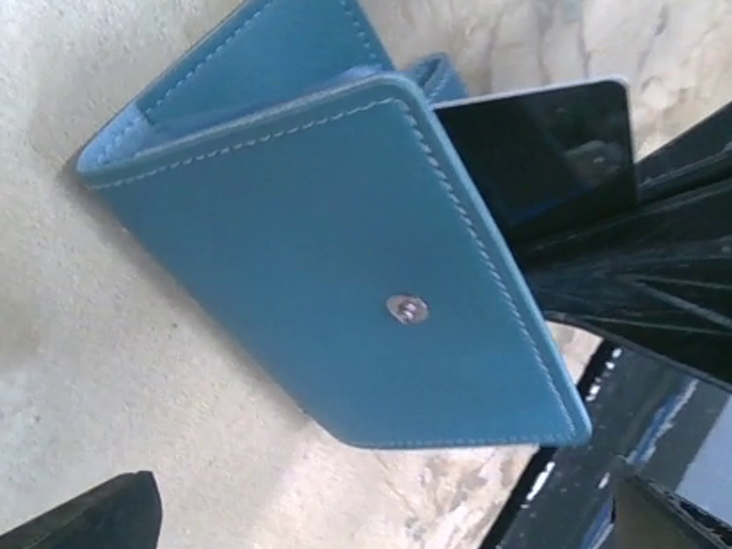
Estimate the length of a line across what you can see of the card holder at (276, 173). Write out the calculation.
Real span ≈ 12.2 cm
Edges: (197, 47), (563, 444)
Span in the image = √((563 - 197)² + (444 - 47)²) = 540 px
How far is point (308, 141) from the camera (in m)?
0.13
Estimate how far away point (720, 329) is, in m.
0.18
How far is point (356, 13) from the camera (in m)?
0.18
